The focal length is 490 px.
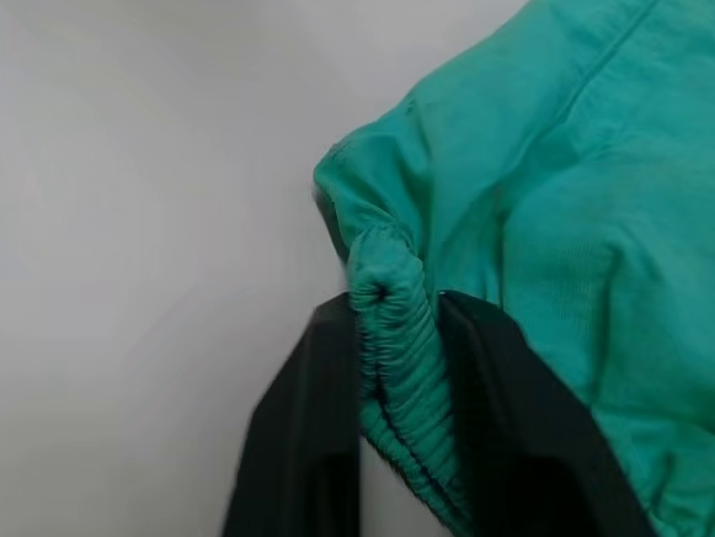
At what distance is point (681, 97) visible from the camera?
12.9 centimetres

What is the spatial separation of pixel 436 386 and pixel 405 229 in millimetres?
31

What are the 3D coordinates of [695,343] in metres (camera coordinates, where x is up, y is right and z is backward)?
(-0.013, 0.061, -0.088)

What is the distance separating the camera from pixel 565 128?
0.115 metres

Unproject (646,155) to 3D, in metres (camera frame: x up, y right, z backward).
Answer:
(0.027, 0.070, -0.116)

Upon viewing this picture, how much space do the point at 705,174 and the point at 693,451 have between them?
0.204ft

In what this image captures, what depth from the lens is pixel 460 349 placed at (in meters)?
0.077

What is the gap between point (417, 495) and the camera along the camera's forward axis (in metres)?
0.090

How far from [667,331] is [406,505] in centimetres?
5.8

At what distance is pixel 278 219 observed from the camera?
111 mm

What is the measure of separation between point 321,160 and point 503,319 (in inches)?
2.36

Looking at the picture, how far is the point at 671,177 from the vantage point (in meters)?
0.111

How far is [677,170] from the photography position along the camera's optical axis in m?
0.113

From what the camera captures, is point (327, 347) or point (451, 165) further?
point (451, 165)

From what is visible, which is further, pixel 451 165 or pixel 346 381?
pixel 451 165

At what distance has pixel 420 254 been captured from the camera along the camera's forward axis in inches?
3.87

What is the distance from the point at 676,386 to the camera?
0.087m

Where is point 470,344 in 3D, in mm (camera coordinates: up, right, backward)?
(-11, 17, -74)

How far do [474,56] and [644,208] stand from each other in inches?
2.06

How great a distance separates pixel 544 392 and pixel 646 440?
3.8cm
